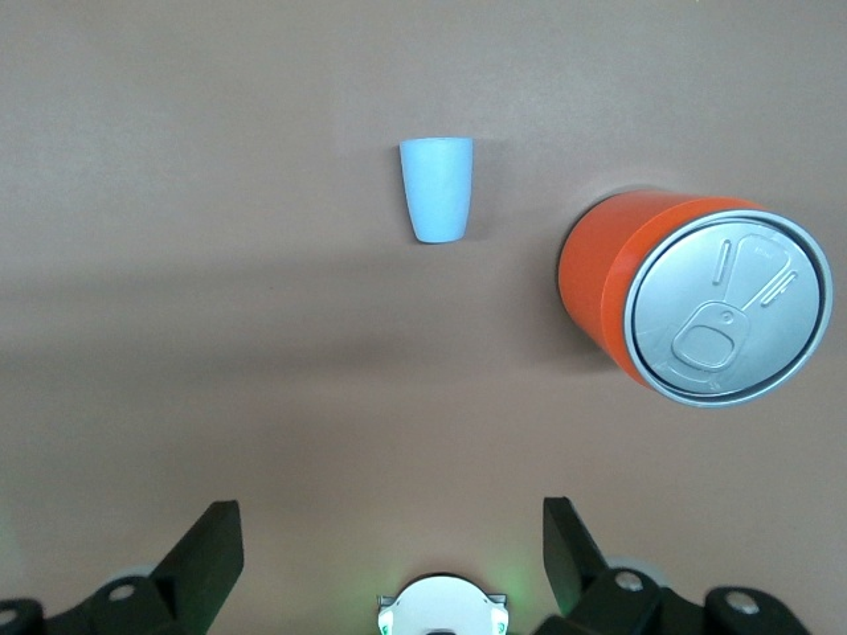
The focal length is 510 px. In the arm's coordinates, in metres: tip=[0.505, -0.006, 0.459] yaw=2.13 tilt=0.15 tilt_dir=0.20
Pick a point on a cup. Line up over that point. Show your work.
Cup: at (440, 162)
Spot straight below the gripper: (434, 269)
Gap right in the picture ≈ 0.008 m
Gap up in the picture ≈ 0.120 m
Picture right, in the arm's axes = (cos(yaw), sin(yaw)) = (cos(2.13), sin(2.13)) = (-0.531, 0.848)
Picture up, in the arm's axes = (-sin(yaw), cos(yaw)) = (-0.848, -0.531)
Move = gap right × picture right + gap up × picture up = 0.008 × (-0.531, 0.848) + 0.120 × (-0.848, -0.531) = (-0.106, -0.057) m
Target = tip + move = (0.505, -0.006) + (-0.106, -0.057) = (0.399, -0.063) m
Distance to move = √((-0.106)² + (-0.057)²) = 0.120 m
Lined up to begin with (within 0.02 m)? 0.120 ≥ 0.02, so no
